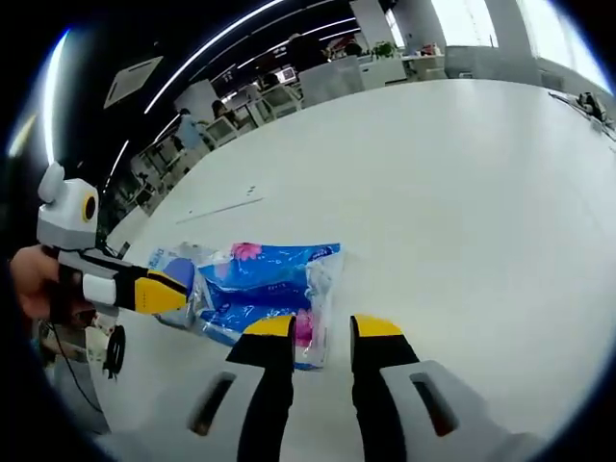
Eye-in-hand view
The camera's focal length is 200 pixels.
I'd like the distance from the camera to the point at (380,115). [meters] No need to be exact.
around 0.39 m
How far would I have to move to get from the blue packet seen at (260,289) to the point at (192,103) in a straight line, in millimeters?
around 5726 mm
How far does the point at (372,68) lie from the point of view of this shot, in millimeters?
around 2436 mm
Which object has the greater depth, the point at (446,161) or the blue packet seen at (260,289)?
the point at (446,161)
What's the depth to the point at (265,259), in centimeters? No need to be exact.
around 19 cm
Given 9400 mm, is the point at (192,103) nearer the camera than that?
yes
